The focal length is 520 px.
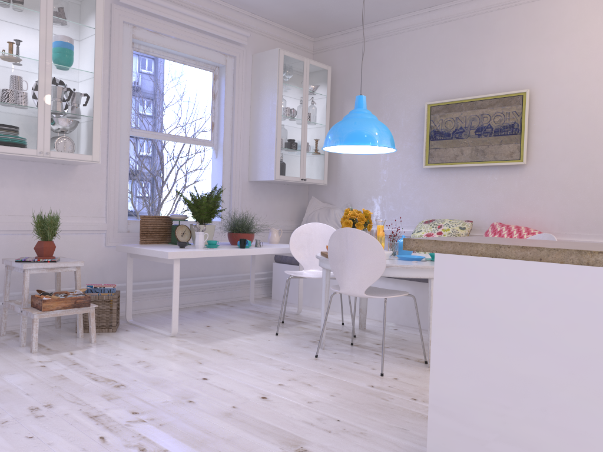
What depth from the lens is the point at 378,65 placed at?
549 centimetres

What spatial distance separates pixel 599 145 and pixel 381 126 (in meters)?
1.78

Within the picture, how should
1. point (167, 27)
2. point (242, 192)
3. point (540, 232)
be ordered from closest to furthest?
point (540, 232), point (167, 27), point (242, 192)

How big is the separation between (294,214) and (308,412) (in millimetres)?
3722

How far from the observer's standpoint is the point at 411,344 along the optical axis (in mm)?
3777

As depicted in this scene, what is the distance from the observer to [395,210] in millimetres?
5346

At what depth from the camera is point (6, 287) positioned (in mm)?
3589

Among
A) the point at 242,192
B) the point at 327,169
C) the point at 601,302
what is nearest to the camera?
the point at 601,302

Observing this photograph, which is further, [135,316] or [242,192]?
[242,192]

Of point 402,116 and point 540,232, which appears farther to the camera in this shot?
point 402,116

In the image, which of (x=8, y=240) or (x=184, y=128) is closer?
(x=8, y=240)

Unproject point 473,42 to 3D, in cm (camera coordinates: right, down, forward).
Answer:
(158, -168, 478)

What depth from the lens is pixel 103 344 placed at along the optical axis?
3.47 meters

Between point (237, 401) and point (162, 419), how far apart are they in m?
0.38

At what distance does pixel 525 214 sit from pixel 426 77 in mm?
1654

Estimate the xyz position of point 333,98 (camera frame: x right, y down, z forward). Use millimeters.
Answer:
(357, -1443, 5910)

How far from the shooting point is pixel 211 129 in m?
5.26

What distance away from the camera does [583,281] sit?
1518mm

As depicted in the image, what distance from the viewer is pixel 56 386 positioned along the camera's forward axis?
2.64 meters

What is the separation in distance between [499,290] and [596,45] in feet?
11.0

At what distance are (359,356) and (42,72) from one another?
112 inches

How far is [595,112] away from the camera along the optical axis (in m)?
4.10

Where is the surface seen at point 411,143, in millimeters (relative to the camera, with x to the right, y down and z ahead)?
(1098, -821, 5221)
